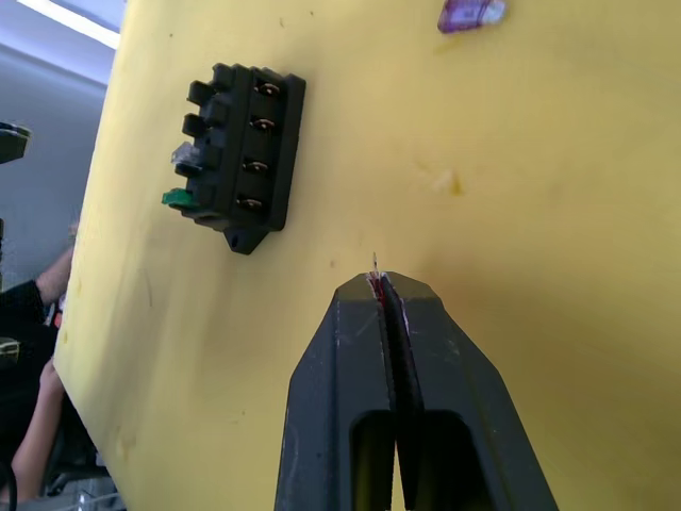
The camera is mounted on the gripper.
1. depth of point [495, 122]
In this image, the depth of point [495, 122] is roughly 9.8 cm.
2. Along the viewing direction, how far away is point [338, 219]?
Judging by eye, point [338, 219] is 13.7 cm from the camera.
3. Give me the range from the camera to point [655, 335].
The distance from the camera to point [655, 335] is 7.0 cm.
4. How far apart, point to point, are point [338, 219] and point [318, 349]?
Point [338, 219] and point [318, 349] are 7.4 cm apart.
